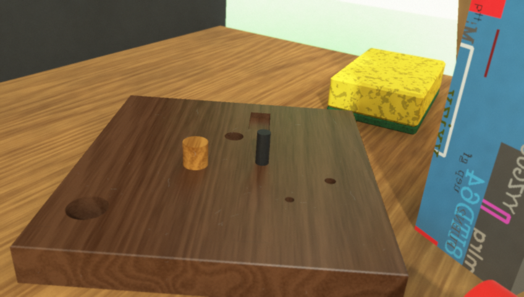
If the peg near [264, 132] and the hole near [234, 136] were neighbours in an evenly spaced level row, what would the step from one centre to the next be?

roughly 3.6cm

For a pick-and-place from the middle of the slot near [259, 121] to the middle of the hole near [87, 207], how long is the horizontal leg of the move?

roughly 13.3cm

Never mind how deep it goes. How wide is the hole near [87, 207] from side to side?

roughly 1.9cm

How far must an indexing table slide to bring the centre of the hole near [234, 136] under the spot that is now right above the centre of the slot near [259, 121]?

roughly 3.0cm

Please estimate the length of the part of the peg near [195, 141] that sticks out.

roughly 1.3cm

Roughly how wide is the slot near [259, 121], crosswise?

roughly 1.3cm

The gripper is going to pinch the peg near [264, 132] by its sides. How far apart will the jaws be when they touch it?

roughly 0.7cm

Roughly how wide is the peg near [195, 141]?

roughly 1.3cm

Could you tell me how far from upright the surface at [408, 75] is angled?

roughly 90°

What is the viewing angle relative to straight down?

roughly 63°

